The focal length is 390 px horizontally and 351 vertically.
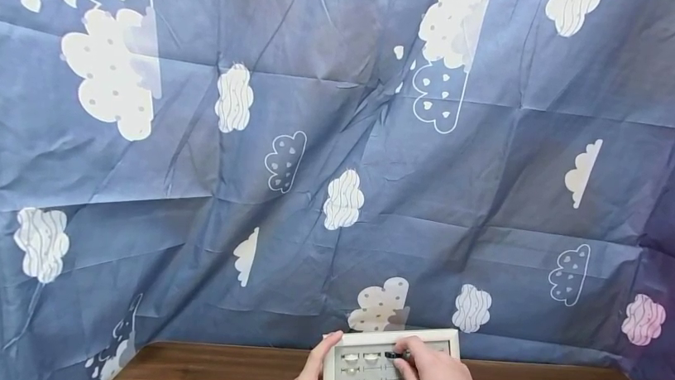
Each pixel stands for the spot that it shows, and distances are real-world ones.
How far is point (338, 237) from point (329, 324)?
22.9cm

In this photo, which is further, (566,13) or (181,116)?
(181,116)

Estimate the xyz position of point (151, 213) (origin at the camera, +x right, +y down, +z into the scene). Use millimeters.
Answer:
(-308, 47, 705)

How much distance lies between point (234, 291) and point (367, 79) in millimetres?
513

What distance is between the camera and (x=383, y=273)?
753mm

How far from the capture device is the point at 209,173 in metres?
0.740

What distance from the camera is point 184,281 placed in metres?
0.763

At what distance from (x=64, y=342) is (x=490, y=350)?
0.753 m

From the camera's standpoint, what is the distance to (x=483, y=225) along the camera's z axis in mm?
706

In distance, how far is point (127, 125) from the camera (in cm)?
65.3

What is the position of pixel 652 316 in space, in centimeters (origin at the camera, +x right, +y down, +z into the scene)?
(60.2, 26.6, 66.3)

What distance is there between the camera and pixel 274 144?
67.4 centimetres

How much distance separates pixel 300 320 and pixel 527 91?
0.644 meters

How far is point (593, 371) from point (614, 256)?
0.933 feet

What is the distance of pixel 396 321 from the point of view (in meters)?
0.793

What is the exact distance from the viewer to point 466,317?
2.516 feet

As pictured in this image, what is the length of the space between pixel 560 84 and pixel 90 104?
0.702 m

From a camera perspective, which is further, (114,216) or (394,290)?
(394,290)

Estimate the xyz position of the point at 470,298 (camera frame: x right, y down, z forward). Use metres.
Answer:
(0.269, 0.246, 0.754)

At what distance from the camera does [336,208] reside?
2.405 ft
